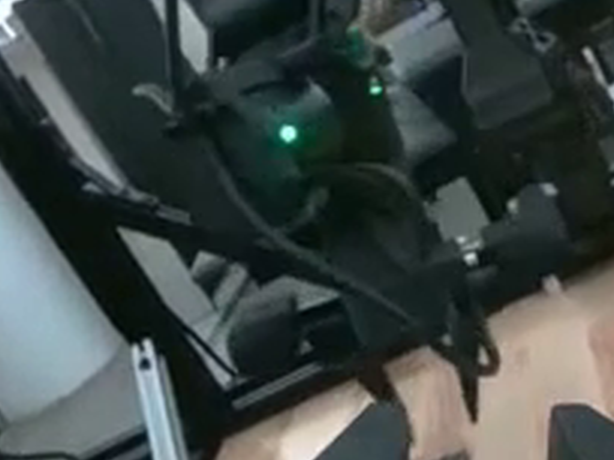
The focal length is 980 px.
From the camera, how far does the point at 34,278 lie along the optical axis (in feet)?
14.176

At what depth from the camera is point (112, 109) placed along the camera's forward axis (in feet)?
12.773

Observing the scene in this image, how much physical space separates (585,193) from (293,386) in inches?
11.18

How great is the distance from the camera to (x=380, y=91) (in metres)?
0.492

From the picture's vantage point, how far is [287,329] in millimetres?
520

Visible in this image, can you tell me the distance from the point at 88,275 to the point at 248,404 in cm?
16.9

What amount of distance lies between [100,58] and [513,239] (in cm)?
333.6

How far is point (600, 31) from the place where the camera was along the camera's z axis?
1108 mm

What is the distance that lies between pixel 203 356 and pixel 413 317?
1.289 ft

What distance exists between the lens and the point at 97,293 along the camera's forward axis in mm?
811

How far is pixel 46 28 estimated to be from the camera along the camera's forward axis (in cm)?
388.2

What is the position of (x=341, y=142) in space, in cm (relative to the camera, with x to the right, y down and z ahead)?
(1.7, -4.1, 46.6)

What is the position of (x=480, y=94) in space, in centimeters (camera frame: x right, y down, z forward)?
(12.6, -9.7, 70.3)

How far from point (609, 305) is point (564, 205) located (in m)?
0.106

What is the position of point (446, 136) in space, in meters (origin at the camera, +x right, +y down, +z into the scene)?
(0.167, -0.109, 1.154)

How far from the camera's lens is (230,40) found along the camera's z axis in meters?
0.502

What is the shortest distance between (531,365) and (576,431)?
568 mm

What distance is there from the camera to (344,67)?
1.556ft
